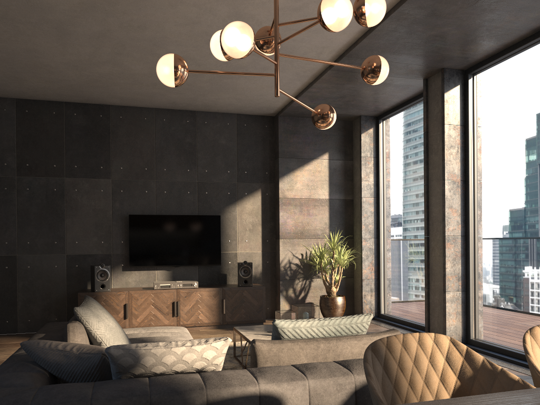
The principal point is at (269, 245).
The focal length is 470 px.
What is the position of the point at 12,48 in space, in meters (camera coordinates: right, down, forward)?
(-2.49, -1.91, 4.51)

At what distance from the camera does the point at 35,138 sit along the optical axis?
20.0 feet

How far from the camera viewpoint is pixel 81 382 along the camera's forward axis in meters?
2.06

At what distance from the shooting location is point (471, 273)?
16.5ft

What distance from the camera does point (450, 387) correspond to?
1551 millimetres

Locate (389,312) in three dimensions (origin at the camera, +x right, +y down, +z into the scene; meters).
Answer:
(1.72, 0.97, 6.67)

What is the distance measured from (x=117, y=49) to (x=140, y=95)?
1.42 m

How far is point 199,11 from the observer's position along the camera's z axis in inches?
151

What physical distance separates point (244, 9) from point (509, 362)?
3.95 metres

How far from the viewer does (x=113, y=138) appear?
6.37 metres

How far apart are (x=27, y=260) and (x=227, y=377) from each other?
5.14m

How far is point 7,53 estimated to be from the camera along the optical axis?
4632mm

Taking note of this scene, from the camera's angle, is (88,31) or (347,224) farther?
(347,224)

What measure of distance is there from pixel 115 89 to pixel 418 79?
364 cm

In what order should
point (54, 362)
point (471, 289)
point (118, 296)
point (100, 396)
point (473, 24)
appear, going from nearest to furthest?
point (100, 396), point (54, 362), point (473, 24), point (471, 289), point (118, 296)

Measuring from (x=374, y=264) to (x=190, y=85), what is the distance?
3578mm

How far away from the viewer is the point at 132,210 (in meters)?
6.44

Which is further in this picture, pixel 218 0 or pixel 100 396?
pixel 218 0

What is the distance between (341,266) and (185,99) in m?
3.08

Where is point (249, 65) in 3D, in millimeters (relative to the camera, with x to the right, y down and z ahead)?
(-218, -1931, 4994)

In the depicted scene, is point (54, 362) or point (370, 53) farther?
point (370, 53)

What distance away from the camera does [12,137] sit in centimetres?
603

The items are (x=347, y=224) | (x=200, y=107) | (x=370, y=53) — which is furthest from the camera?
(x=347, y=224)
